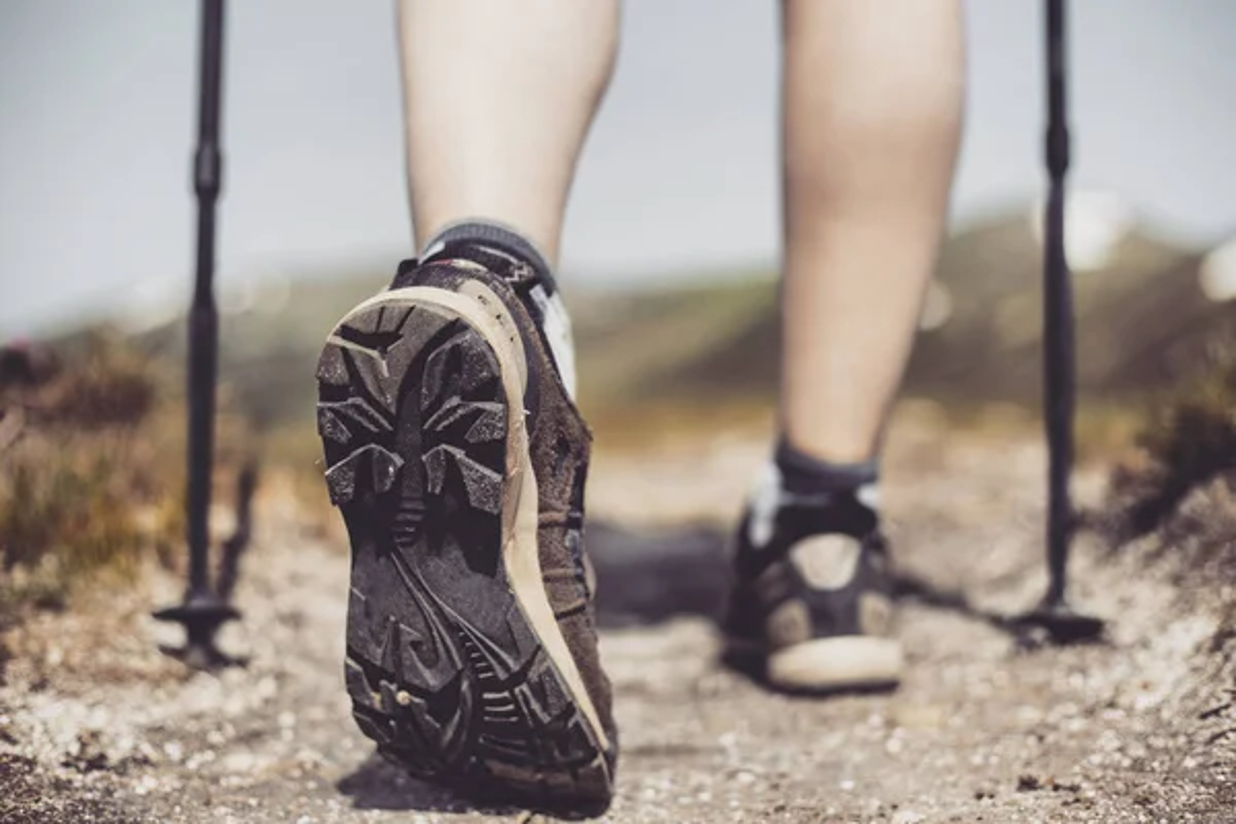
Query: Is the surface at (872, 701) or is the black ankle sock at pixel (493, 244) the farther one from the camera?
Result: the surface at (872, 701)
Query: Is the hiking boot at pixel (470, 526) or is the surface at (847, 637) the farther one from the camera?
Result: the surface at (847, 637)
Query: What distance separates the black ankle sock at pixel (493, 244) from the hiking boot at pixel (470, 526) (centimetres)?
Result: about 15.6 cm
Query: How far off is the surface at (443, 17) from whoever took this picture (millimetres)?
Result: about 1029 mm
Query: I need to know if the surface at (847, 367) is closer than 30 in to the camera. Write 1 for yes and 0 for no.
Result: 0
